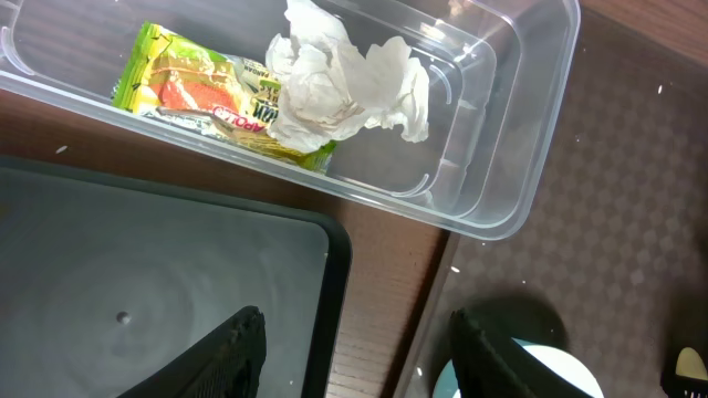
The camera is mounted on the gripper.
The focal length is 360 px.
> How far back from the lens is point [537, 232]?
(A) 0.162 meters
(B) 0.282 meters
B
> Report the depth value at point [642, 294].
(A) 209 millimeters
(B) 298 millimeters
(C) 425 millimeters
B
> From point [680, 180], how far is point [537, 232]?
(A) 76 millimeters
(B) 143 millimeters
B
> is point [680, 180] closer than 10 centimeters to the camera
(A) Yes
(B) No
B
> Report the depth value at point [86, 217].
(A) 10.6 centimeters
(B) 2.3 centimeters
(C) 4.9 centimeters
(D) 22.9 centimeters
D
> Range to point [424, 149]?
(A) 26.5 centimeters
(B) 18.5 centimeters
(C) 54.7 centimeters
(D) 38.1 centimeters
A
